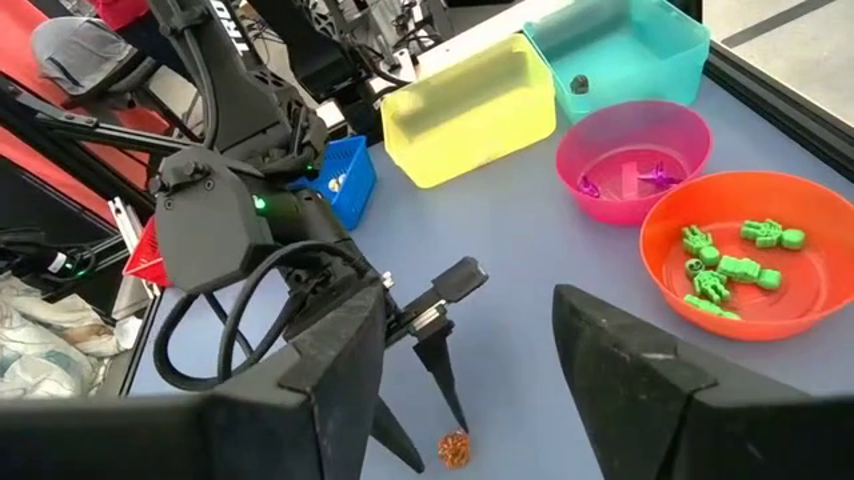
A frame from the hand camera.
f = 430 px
Could the fingertips reach the yellow bin at <449, 140> by traveling at most 53 centimetres in a straight line?
(a) Yes
(b) No
(a) Yes
To put the orange bowl at <725, 199> where the yellow bin at <449, 140> is, should it go right or left in the photo?
(a) left
(b) right
(a) left
